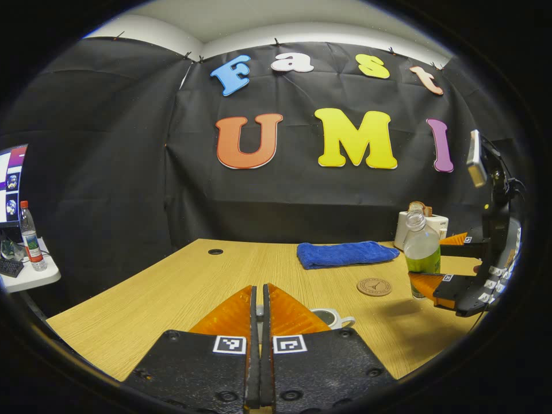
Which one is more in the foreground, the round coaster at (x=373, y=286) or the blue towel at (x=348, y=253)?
The round coaster
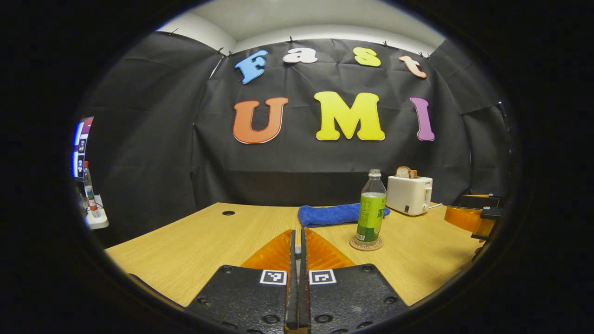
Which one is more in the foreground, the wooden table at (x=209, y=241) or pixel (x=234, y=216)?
The wooden table at (x=209, y=241)
